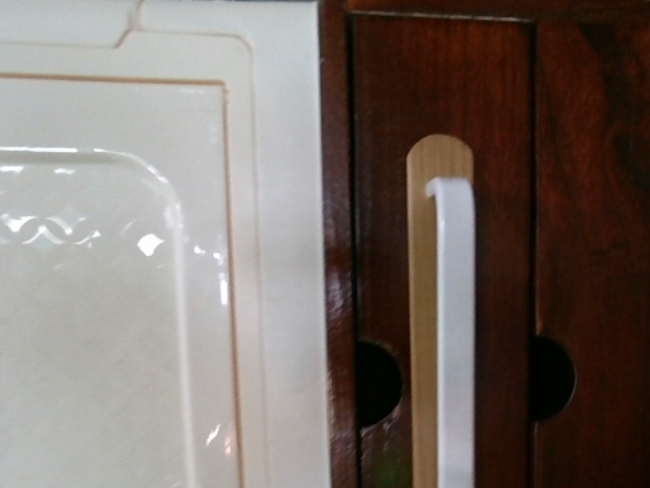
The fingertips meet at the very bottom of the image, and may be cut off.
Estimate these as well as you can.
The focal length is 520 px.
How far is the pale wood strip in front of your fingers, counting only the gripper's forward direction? It's 3.1 inches.
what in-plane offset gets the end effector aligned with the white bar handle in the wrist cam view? Slide 1.3 inches to the right and 0.9 inches up.
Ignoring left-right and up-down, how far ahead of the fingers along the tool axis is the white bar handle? I'd say 1.9 inches.
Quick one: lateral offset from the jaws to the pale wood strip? My estimate is 0.9 inches to the right.
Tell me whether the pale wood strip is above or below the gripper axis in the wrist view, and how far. About 4.4 inches up.
